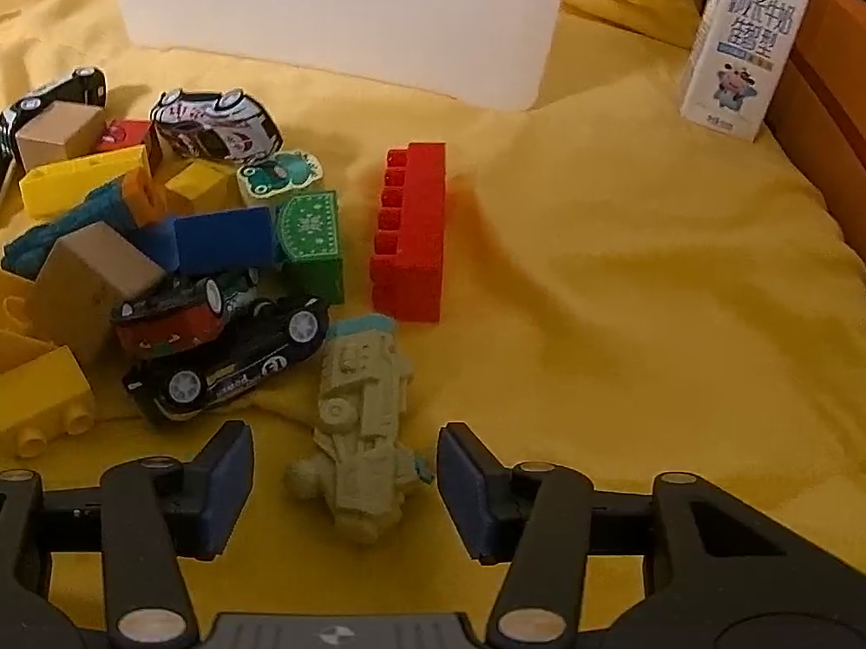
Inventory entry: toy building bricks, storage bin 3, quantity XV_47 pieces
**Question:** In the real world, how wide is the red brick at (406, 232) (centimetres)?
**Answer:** 2.2

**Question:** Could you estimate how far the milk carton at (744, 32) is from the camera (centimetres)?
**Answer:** 27.4

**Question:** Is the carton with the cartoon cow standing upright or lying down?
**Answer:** The carton is standing upright.

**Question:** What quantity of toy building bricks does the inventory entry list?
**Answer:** The entry lists XV_47 pieces of toy building bricks.

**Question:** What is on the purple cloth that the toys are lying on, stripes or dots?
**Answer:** The cloth isn't purple; it is plain yellow, with no stripes or dots.

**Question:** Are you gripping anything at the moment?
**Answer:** No, my gripper isn't holding anything.

